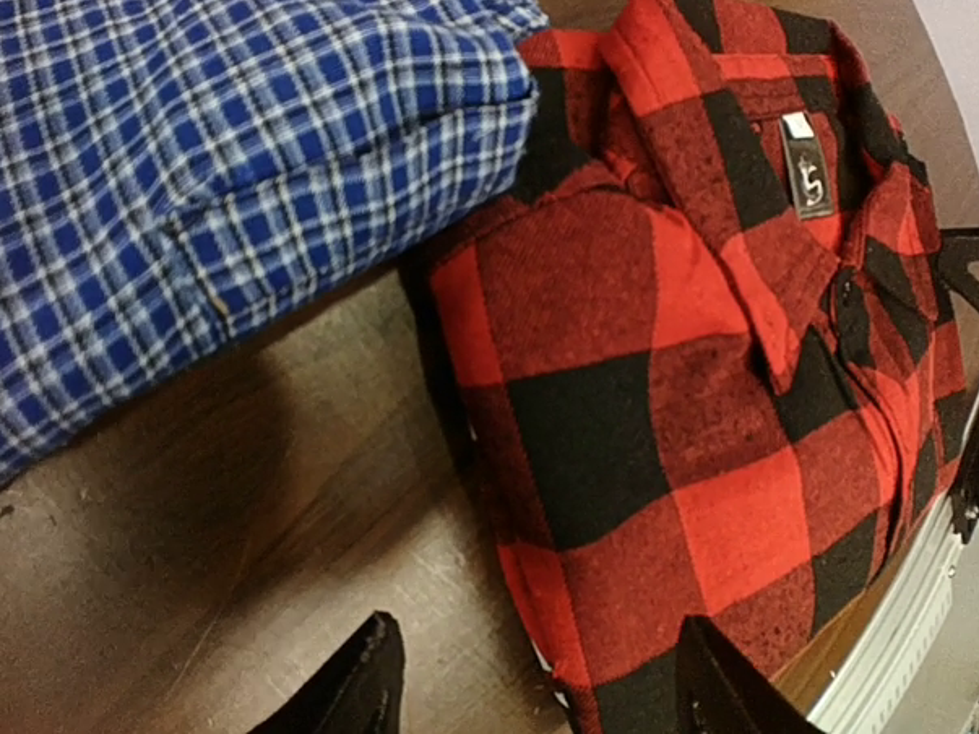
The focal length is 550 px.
- How should I move, left or right, to get my gripper in line with the small dark neck tag at pixel 806,164?
a: left b: right
- b
- From the camera, how far is the plaid cloth at pixel 711,380?
a: 13.1 cm b: 22.9 cm
- a
- Give the along-axis distance from the fingertip plane to the small dark neck tag at pixel 806,164.
a: 11.3 cm b: 5.8 cm
- a
